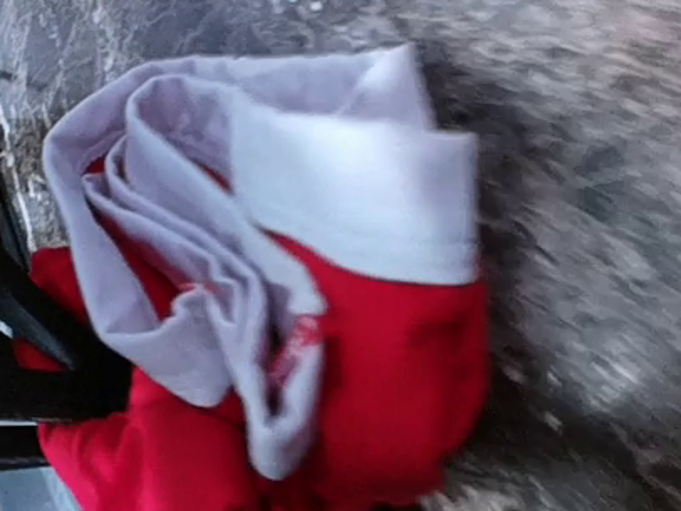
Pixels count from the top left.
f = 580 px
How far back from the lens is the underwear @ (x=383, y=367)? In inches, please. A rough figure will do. It's 3 inches away.
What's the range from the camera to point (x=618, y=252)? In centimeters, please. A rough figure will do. 7 centimeters, roughly.
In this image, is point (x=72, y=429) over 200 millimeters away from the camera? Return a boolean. false
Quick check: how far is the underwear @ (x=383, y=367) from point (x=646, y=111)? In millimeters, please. The distance is about 49 millimeters.
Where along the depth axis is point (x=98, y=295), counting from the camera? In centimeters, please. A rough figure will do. Roughly 10 centimeters from the viewpoint.
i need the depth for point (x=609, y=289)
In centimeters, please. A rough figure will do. I'd estimate 7 centimeters.
